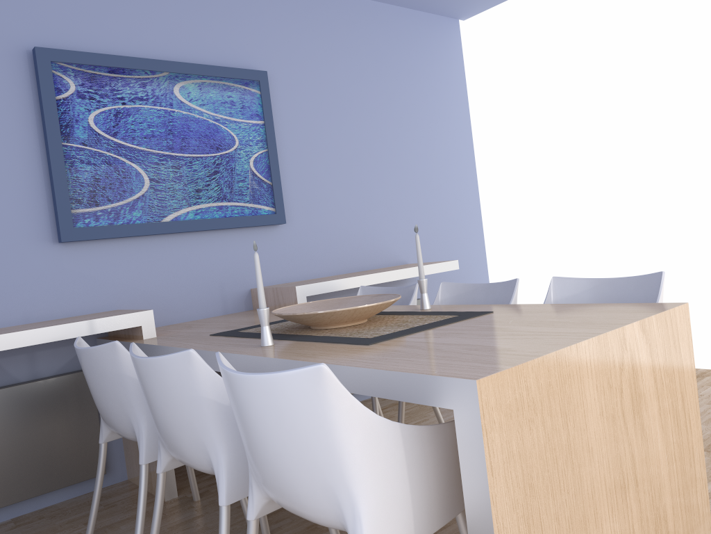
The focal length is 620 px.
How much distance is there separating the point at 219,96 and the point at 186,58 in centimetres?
27

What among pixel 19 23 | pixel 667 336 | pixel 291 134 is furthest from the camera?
pixel 291 134

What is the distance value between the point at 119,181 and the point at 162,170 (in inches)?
9.4

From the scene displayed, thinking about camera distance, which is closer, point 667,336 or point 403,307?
point 667,336

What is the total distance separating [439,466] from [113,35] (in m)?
2.79

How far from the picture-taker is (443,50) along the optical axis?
4.75 metres

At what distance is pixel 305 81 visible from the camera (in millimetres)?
3893

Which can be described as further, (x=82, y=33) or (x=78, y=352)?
(x=82, y=33)

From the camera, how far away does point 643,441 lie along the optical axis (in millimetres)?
1619

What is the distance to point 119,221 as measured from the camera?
3.03m

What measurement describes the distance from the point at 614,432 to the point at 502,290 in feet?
3.94

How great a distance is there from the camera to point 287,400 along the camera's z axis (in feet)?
4.01

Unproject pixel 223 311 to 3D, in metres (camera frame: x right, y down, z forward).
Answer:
(-0.73, 0.25, 3.44)

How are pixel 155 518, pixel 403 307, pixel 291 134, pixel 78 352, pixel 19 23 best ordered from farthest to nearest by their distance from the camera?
pixel 291 134 > pixel 19 23 > pixel 403 307 > pixel 78 352 > pixel 155 518

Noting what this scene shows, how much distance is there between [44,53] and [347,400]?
2.51 metres

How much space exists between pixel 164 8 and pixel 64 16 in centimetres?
54

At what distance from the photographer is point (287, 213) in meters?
3.75

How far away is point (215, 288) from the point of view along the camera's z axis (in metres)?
3.41

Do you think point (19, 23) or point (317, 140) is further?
point (317, 140)

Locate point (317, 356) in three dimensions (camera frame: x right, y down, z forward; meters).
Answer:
(-0.10, 0.25, 1.70)

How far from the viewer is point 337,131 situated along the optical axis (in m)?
4.03

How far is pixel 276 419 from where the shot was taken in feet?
4.11

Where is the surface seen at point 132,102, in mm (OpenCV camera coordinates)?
(-1124, -827, 3100)
